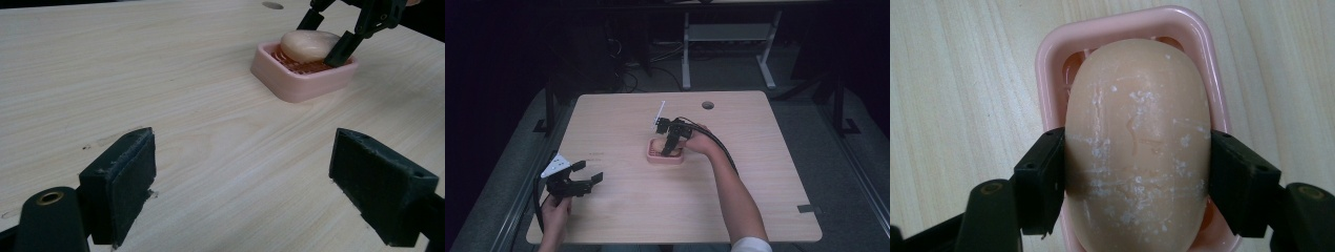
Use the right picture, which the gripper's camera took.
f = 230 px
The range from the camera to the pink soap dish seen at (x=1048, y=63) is eleven centimetres.
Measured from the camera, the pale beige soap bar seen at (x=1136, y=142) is seven centimetres away.
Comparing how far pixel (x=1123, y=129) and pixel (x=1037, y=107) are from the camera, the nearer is pixel (x=1123, y=129).
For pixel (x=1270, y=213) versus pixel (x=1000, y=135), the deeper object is pixel (x=1000, y=135).
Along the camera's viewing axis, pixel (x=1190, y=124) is seven centimetres out.
